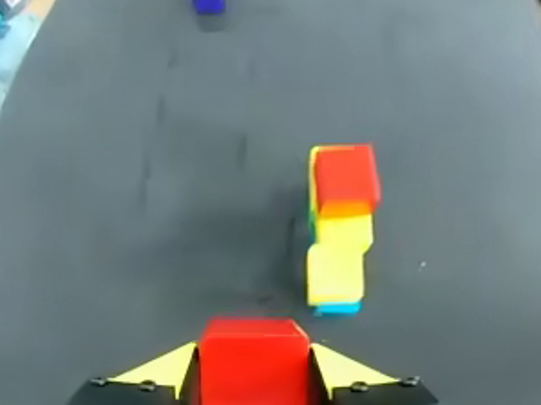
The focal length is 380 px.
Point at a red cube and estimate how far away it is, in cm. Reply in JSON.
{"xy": [254, 358], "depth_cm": 9.5}
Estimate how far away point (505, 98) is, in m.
0.328
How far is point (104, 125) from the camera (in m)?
0.353
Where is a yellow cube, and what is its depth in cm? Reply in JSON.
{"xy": [333, 268], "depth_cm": 20.5}
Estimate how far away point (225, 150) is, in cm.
33.2
